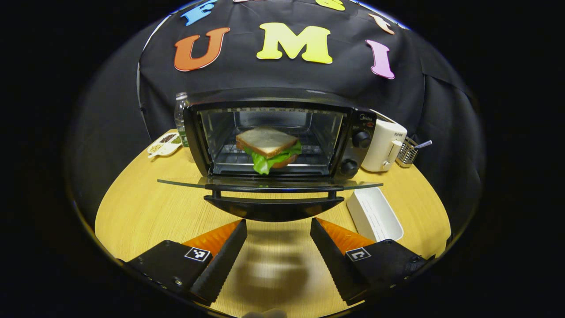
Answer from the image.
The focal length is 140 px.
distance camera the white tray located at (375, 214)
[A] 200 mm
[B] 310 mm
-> A
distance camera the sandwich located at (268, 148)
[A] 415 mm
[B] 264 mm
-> B
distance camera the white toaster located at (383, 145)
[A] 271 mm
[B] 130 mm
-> A
